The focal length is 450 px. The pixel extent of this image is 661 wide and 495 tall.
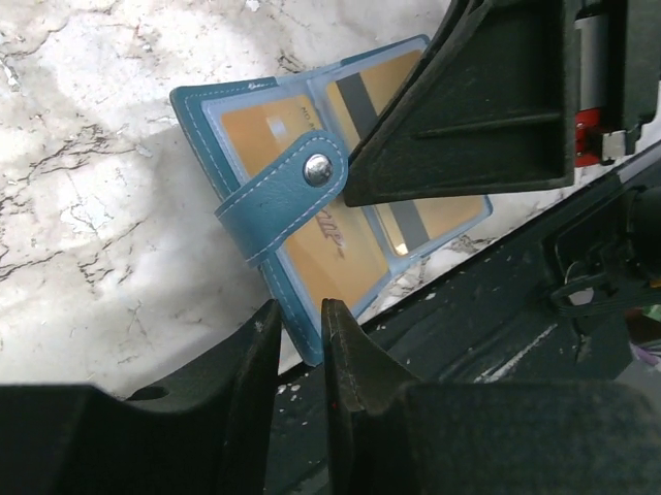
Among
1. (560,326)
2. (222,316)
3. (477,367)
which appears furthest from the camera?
(560,326)

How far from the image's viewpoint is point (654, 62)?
133 mm

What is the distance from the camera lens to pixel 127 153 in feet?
0.538

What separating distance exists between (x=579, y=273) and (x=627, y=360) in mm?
88

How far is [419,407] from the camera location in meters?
0.033

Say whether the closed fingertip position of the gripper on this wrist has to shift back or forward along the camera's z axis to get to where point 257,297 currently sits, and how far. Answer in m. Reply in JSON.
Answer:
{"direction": "forward", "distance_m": 0.037}

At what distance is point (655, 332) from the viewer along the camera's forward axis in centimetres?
33.9

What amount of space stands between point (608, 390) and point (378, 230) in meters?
0.168

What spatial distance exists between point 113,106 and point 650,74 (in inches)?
6.99

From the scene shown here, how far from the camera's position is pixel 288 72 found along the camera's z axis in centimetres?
20.0

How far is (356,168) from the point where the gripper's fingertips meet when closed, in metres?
0.057

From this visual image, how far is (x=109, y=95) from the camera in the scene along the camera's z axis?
0.532 feet

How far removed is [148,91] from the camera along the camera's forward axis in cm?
16.9

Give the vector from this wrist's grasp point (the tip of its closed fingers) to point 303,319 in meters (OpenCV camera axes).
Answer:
(0.000, 0.005, 0.007)

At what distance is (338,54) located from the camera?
0.704ft

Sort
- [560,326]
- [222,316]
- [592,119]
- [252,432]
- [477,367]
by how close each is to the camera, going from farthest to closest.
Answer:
[560,326] > [477,367] > [222,316] > [592,119] > [252,432]

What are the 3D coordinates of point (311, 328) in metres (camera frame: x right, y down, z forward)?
(-0.007, 0.028, 0.156)

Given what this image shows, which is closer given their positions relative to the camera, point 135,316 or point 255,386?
point 255,386

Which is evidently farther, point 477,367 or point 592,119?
point 477,367

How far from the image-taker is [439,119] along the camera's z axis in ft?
0.521

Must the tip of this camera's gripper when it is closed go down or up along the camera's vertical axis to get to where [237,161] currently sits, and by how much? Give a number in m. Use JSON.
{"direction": "up", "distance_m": 0.051}

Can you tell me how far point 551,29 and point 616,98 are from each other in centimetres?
3.0

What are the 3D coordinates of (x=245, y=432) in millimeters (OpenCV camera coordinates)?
(-15, 32, 77)

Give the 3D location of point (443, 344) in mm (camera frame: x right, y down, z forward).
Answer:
(60, 52, 237)

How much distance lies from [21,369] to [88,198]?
61mm

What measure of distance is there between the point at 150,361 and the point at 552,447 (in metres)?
0.158

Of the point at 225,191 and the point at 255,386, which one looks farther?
the point at 225,191
